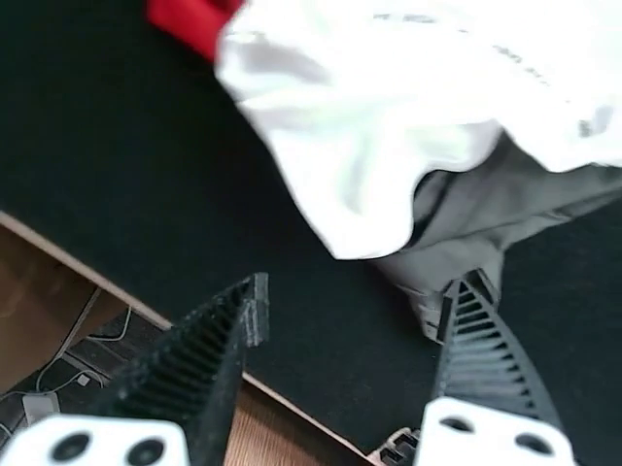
What margin of depth does the spot at [262, 178] have over the spot at [451, 443] (millimeters)? A rough figure will do. Answer: about 176 millimeters
What is the distance between the spot at [450, 382] and the red shirt seen at [190, 22], measured point to point (millimeters)? A rough figure will do. Answer: about 203 millimeters
What depth does the camera see the spot at [229, 250] at (millimeters)? A rough figure will do. Answer: about 262 millimeters
As seen in the photo, which lies farther from the camera: the red shirt seen at [190, 22] or the spot at [450, 382]? Answer: the red shirt seen at [190, 22]
Under 40 millimeters from the camera, the spot at [485, 384]? Answer: no
